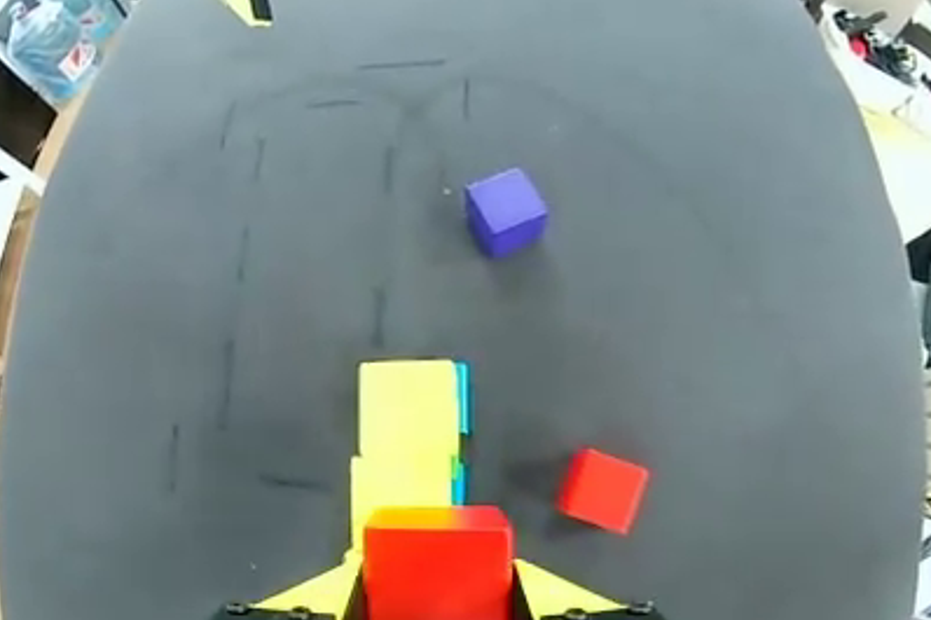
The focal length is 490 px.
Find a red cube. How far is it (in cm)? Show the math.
Pixel: (604, 487)
Edges: (590, 524), (614, 457)
Apparent span = √((614 - 590)² + (524 - 457)²) = 71 px
Physical span ≈ 3.1 cm
Depth = focal length · physical span / apparent span = 490 · 3.1 / 71 = 21.4 cm
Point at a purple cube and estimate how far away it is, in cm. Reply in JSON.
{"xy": [504, 207], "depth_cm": 22.9}
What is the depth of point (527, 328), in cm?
24.9
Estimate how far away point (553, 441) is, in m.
0.239
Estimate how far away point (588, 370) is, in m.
0.243
